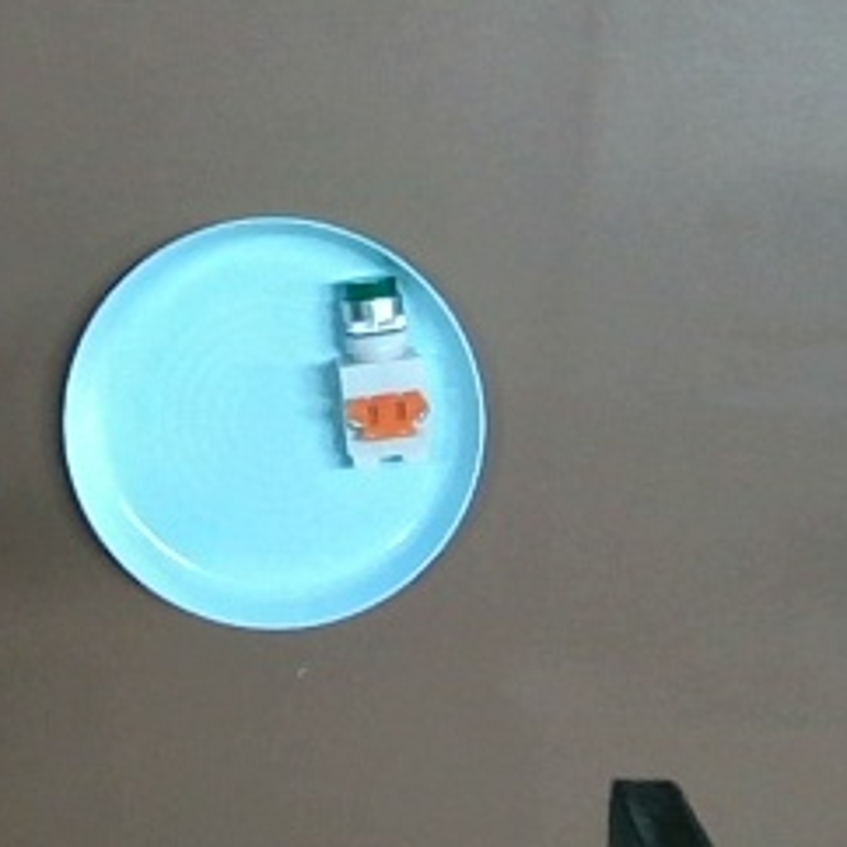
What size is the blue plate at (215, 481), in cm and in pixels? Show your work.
Real span ≈ 18.5 cm
Edges: (127, 568), (419, 276)
Apparent span = √((419 − 127)² + (568 − 276)²) = 413 px
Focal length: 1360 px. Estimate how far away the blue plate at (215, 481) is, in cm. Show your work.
Depth = focal length × real span / apparent span = 1360 × 18.5 / 413 = 60.9 cm
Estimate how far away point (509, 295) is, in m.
0.60
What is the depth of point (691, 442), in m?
0.61
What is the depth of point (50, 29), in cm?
58.9
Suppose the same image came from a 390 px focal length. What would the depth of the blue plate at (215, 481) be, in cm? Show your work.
Depth = focal length × real span / apparent span = 390 × 18.5 / 413 = 17.5 cm
